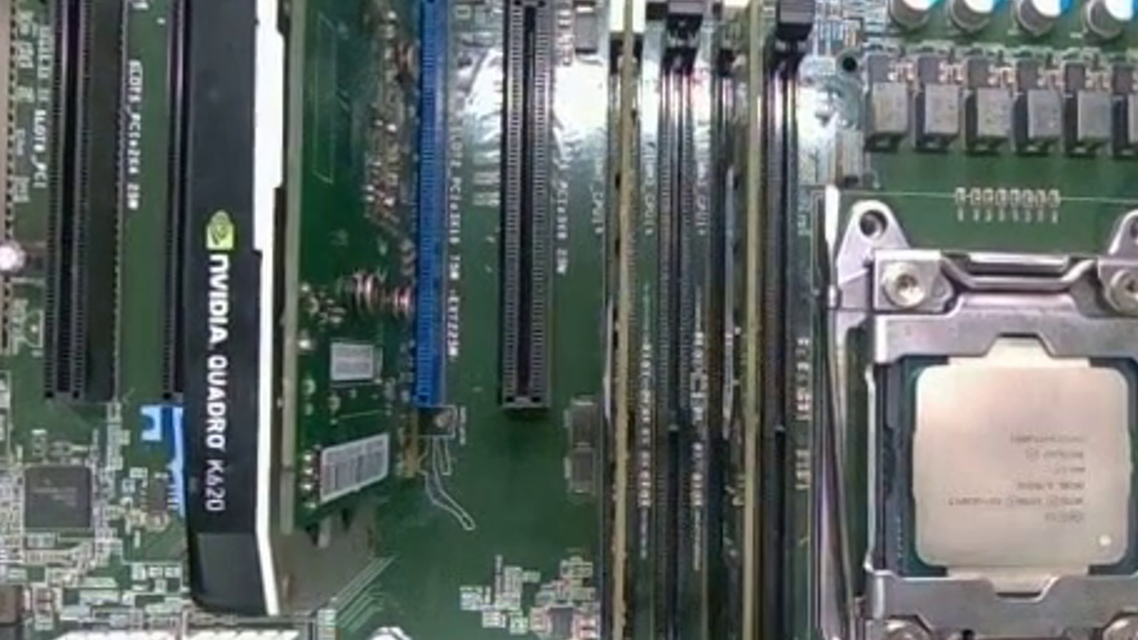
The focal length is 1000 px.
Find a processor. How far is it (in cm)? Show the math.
Pixel: (1021, 461)
Edge pixels: (1021, 341), (1021, 573)
Size in pixels = 573 − 341 = 232 px
Physical size ≈ 4.5 cm
Distance = focal length × physical size ÷ size in pixels = 1000 × 4.5 ÷ 232 = 19.4 cm
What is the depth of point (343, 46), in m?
0.136
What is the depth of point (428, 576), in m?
0.189
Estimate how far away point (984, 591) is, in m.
0.191
